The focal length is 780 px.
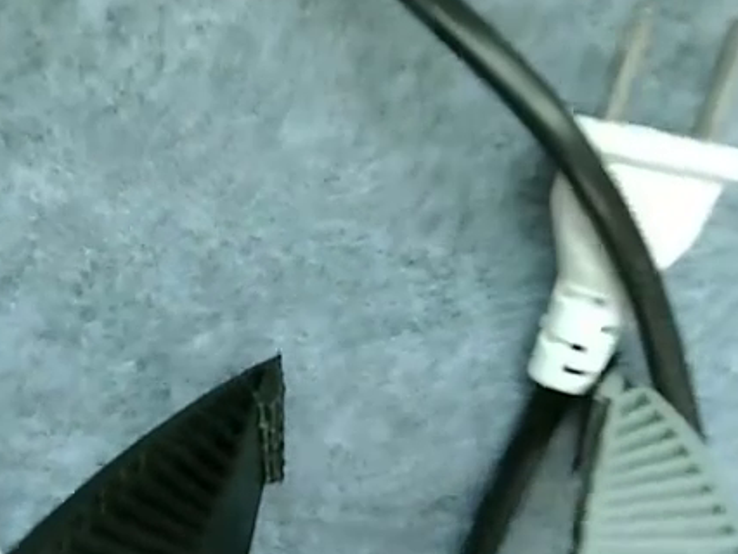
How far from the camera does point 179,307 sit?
0.115 m

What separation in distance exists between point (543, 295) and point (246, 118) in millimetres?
49

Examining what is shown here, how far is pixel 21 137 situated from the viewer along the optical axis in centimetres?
10.8

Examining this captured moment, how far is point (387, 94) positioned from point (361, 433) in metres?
0.051

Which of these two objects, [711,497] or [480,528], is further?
[480,528]

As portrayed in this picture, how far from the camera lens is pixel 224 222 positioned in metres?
0.111

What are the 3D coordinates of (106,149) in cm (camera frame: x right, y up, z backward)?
(-3.7, 1.8, -10.8)

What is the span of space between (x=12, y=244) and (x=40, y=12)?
0.033m

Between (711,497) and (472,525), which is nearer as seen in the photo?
(711,497)

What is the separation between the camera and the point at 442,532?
12.4 cm

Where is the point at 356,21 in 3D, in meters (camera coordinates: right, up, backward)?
(-0.002, 0.033, -0.101)

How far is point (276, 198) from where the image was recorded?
0.358ft

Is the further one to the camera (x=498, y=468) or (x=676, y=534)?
(x=498, y=468)

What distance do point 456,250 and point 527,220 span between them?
11 mm

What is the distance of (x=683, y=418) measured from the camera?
112 mm

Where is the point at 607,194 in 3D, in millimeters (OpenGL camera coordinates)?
(30, 10, -102)

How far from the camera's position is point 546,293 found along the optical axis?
4.46 inches

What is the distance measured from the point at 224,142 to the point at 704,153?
0.062m

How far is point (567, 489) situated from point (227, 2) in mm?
85

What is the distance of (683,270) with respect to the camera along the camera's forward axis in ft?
0.360

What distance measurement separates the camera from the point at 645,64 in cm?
10.3
